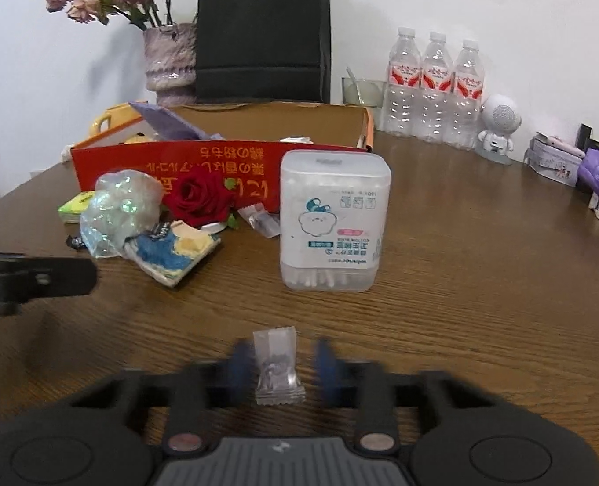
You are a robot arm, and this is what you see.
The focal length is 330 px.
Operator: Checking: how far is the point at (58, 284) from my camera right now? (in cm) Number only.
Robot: 11.8
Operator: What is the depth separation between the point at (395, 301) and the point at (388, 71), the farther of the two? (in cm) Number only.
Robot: 37.0
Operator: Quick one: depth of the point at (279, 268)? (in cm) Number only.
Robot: 23.5
